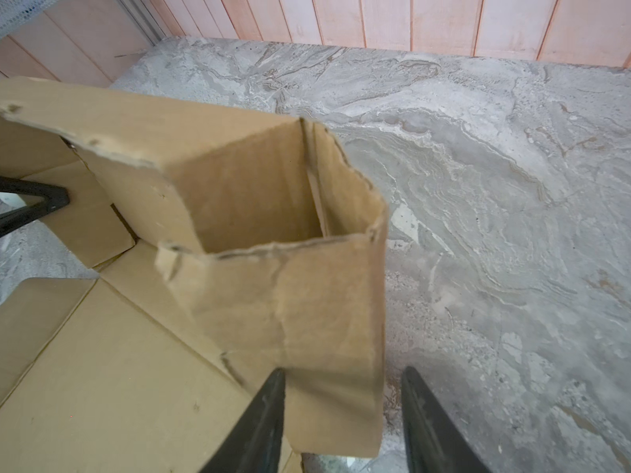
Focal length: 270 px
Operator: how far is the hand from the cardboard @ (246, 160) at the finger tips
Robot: approx. 0.077 metres
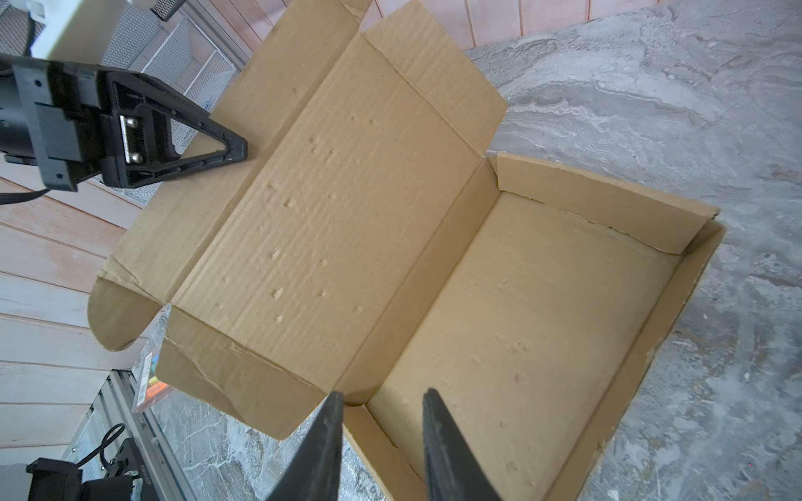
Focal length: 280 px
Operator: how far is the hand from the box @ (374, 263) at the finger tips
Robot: approx. 0.171 metres
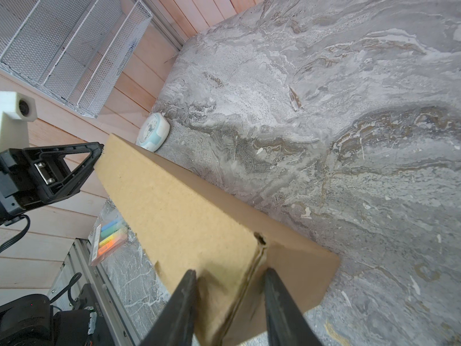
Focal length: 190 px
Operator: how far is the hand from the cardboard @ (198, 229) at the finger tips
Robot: approx. 0.029 metres
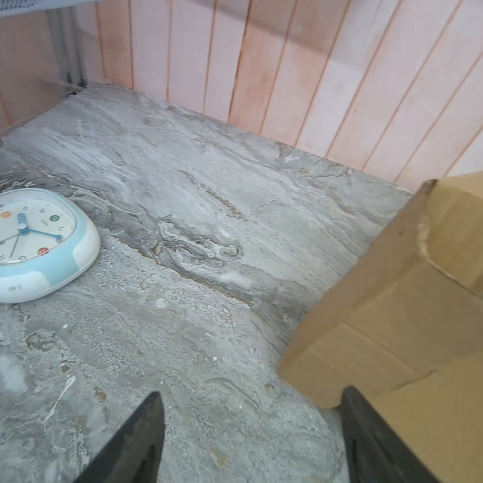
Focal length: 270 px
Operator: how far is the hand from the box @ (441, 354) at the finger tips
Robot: approx. 0.109 metres
